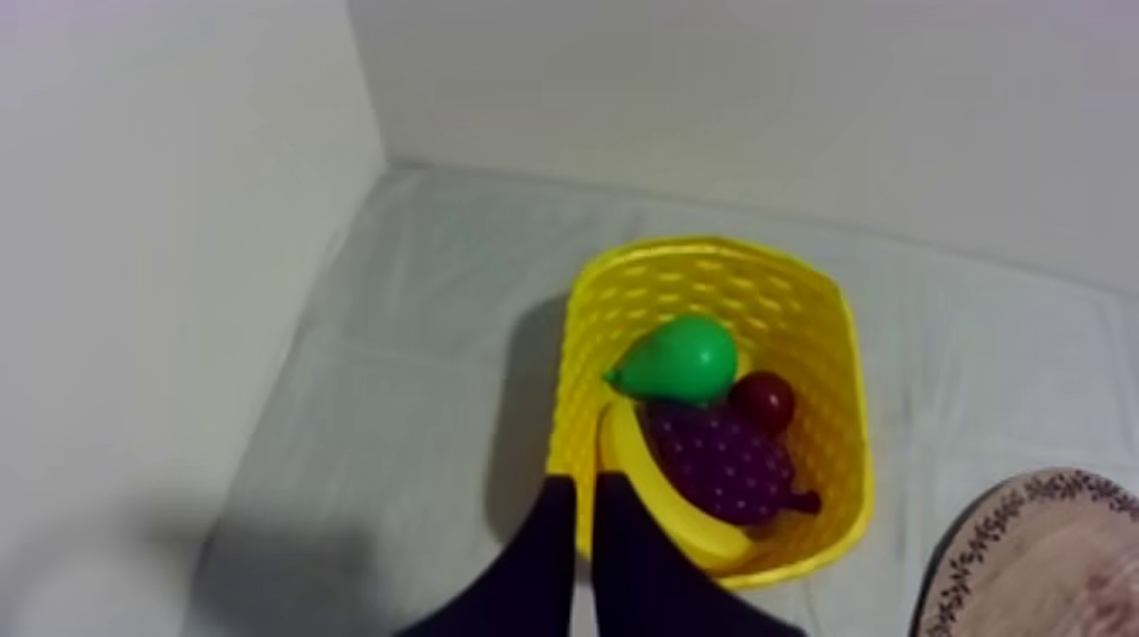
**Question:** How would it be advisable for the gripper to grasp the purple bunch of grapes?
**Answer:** Gently, from above, across its narrower width.

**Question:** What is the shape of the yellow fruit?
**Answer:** Long and curved.

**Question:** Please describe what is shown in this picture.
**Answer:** A dark two-fingered gripper is positioned near a yellow basket of toy fruit on a pale surface, with part of a patterned-rim plate visible at the lower right.

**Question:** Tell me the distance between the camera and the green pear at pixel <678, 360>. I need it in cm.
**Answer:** 46.8

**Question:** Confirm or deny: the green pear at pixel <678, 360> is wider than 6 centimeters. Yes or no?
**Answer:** yes

